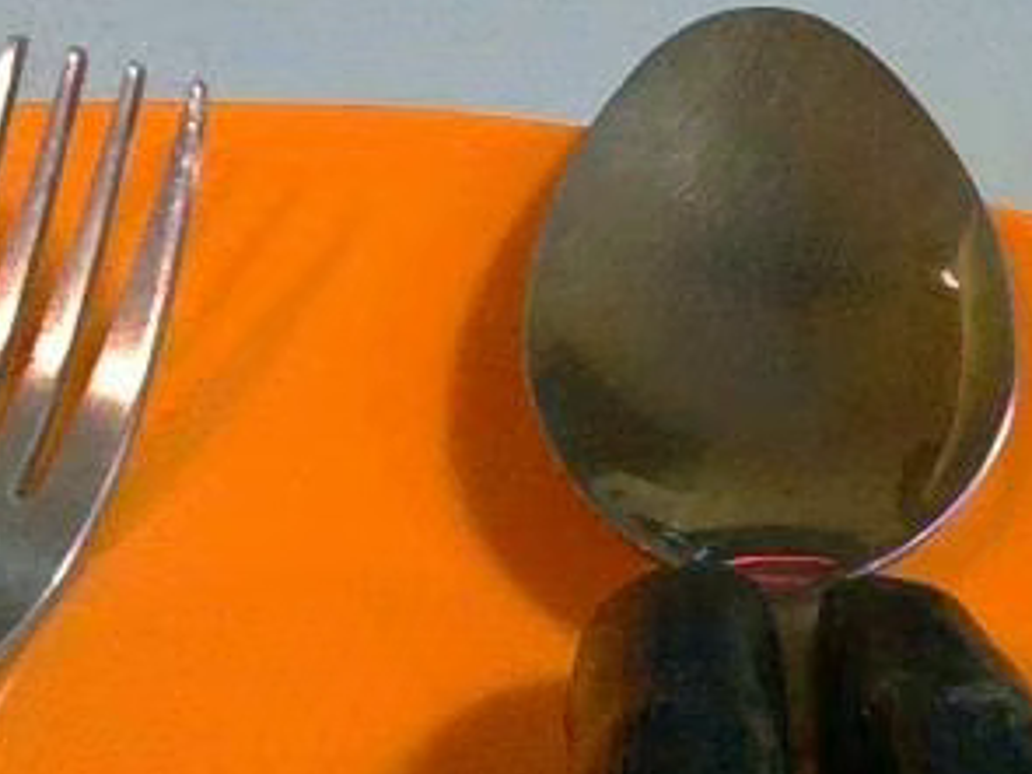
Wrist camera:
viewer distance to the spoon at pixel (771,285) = 11.6 centimetres
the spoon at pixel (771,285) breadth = 4.5 centimetres
